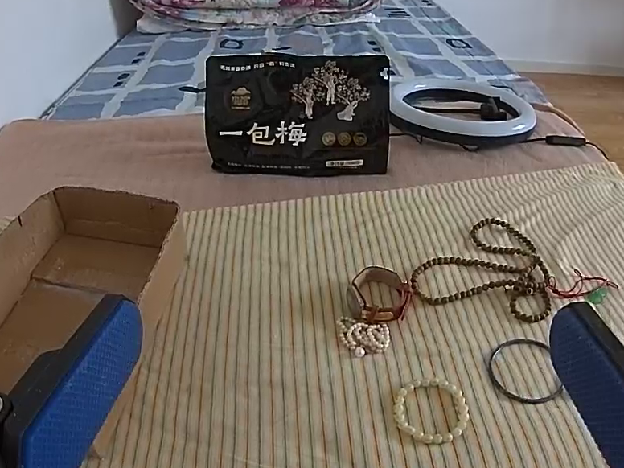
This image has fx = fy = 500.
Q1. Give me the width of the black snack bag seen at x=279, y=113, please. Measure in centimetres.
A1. I'd estimate 15.2 centimetres.

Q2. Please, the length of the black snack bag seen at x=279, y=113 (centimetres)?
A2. Maybe 23.3 centimetres.

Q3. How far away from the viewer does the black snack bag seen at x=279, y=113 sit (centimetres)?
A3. 62.2 centimetres from the camera.

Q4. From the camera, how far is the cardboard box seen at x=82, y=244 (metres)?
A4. Approximately 0.482 metres.

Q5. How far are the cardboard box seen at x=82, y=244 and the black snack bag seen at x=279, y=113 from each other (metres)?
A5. roughly 0.288 metres

